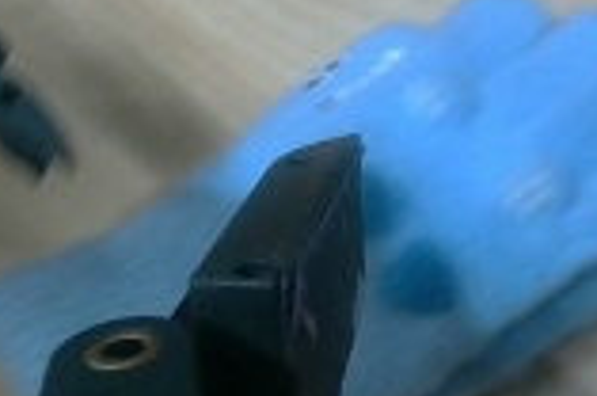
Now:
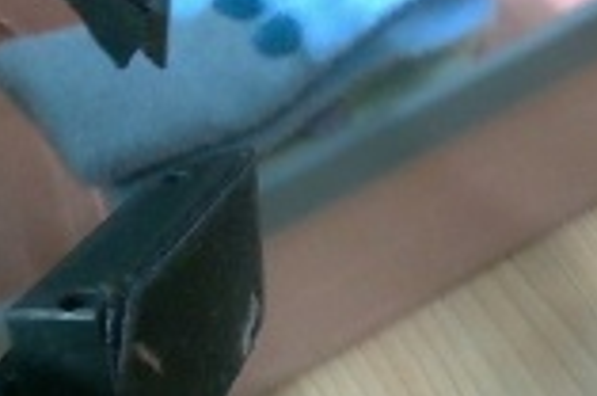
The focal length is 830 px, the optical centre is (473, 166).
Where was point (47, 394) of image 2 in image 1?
on the gripper
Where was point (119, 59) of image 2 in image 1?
on the gripper
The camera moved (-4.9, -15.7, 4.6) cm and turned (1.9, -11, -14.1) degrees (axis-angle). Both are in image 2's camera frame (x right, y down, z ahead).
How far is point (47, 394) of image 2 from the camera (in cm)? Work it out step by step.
Match in image 1: it moves with the camera, so can't triangulate
Depth ≈ 5.7 cm
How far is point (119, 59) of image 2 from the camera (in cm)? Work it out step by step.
Match in image 1: it moves with the camera, so can't triangulate
Depth ≈ 12.5 cm
